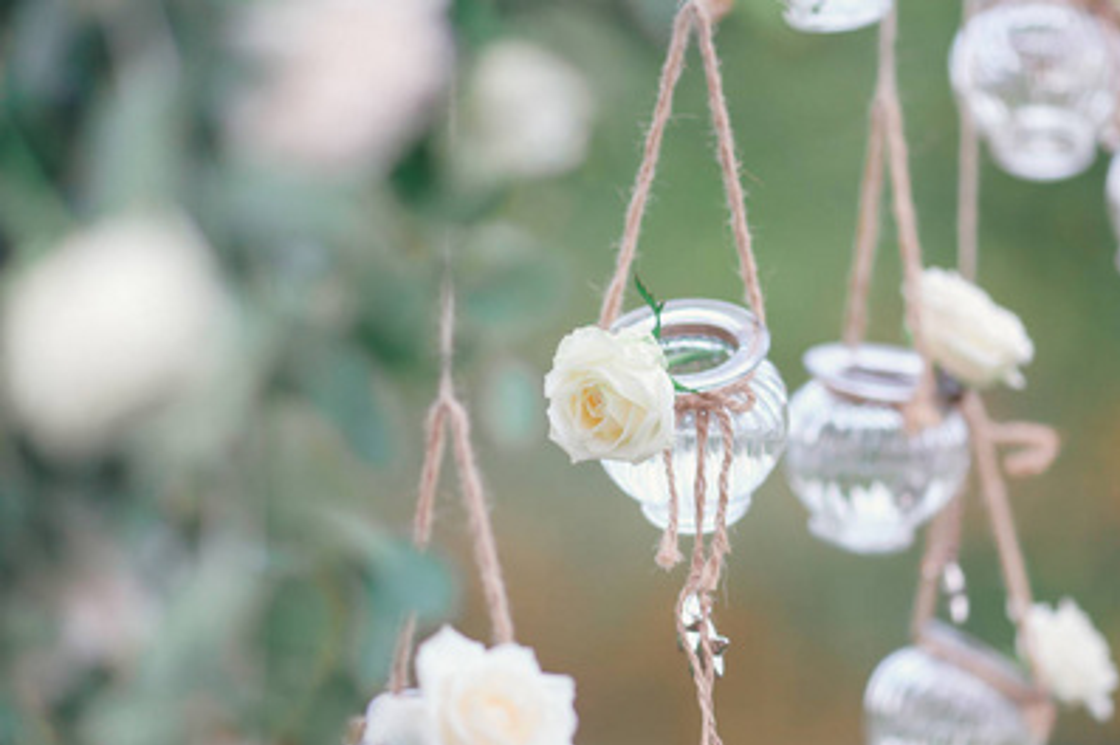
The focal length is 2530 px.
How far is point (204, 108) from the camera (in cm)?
80.4
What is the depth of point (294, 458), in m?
0.88
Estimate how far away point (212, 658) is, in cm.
79.7
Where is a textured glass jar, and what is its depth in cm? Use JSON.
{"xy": [709, 371], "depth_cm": 83.4}
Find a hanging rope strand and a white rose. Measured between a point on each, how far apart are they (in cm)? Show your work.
Hanging rope strand: pixel (469, 481), depth ≈ 82.3 cm
White rose: pixel (481, 721), depth ≈ 76.9 cm
Gap in the image plane ≈ 7.2 cm
Depth gap = 82.3 - 76.9 = 5.4 cm
Straight-line distance = √(gap in the image plane² + depth gap²) = √(7.2² + 5.4²) = 9.0 cm
